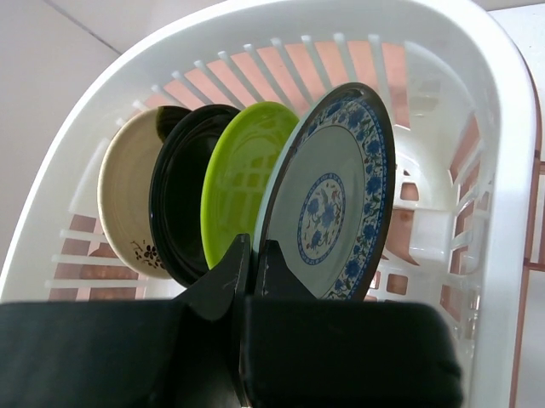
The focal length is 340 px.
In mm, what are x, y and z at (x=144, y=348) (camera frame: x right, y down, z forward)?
(-12, 13, 32)

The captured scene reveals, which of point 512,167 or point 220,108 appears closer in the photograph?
point 512,167

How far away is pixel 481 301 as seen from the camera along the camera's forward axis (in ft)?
0.392

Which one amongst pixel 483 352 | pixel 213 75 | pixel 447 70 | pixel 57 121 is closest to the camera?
pixel 483 352

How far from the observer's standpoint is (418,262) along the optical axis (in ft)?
0.811

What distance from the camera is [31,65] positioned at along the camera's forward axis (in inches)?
15.95

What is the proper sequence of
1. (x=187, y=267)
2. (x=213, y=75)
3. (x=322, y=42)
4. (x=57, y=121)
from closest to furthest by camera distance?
(x=322, y=42) < (x=187, y=267) < (x=213, y=75) < (x=57, y=121)

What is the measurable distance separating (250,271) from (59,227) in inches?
9.73

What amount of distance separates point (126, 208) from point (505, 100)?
0.798ft

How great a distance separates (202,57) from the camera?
247 millimetres

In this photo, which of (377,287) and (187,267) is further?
(377,287)

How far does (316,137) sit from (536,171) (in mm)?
91

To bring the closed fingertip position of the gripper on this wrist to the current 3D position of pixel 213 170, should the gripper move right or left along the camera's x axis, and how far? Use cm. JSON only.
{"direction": "left", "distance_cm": 2.8}

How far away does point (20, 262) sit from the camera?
264 millimetres

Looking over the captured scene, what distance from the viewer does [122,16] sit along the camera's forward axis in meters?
0.414

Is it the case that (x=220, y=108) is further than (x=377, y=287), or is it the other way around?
(x=377, y=287)

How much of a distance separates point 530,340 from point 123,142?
329mm

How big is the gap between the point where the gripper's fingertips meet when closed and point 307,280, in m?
0.047

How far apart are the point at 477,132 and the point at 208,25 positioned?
17.7 centimetres

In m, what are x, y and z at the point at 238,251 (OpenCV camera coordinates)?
(-0.012, 0.016, 0.122)

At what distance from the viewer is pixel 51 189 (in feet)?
0.885

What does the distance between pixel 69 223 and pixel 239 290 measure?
0.261 meters

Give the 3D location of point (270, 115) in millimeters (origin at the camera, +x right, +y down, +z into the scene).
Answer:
(-1, -64, 233)

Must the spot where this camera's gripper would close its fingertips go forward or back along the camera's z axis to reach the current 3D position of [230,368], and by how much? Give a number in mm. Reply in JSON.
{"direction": "back", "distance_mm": 87}

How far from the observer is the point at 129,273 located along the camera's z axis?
347 mm

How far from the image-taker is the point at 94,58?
471mm

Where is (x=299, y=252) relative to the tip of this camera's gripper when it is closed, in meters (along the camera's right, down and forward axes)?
(0.020, 0.007, 0.025)
